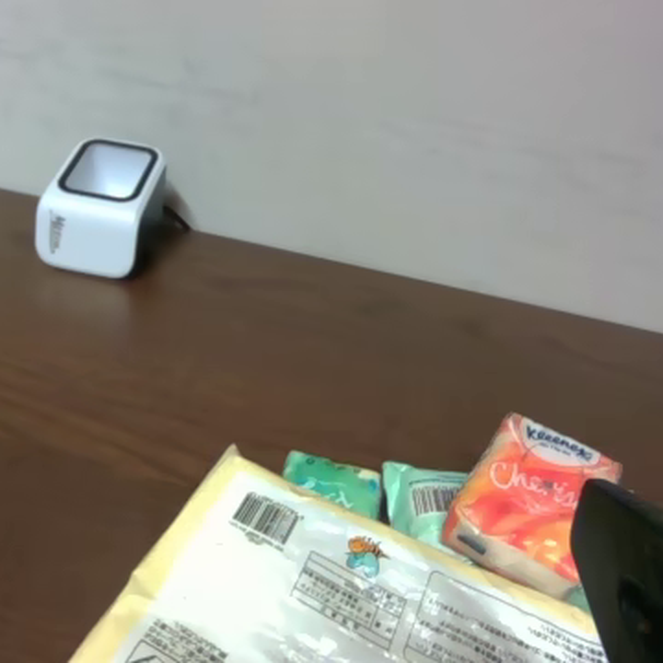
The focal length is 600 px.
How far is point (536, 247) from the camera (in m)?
0.568
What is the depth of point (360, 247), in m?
0.607
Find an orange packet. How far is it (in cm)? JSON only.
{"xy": [509, 518], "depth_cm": 24.2}
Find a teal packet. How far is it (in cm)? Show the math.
Position in the image: (341, 481)
Edge pixels: (286, 465), (381, 497)
Size in the image = √((381 − 286)² + (497 − 465)²) = 100 px
Physical size ≈ 4.9 cm
Depth = focal length × physical size ÷ size in the image = 600 × 4.9 ÷ 100 = 29.4 cm
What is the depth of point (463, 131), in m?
0.533
